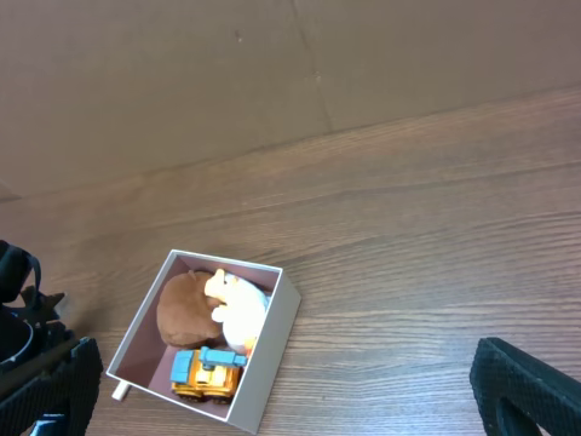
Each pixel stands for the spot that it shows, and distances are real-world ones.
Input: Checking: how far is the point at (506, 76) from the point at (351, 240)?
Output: Somewhere around 38.0 cm.
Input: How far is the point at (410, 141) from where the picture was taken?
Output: It's about 70.1 cm away.
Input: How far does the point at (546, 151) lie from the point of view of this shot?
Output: Close to 60.5 cm.
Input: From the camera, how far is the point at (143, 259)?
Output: 73.1 cm or so.
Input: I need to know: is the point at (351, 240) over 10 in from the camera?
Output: yes
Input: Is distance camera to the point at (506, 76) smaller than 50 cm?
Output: no
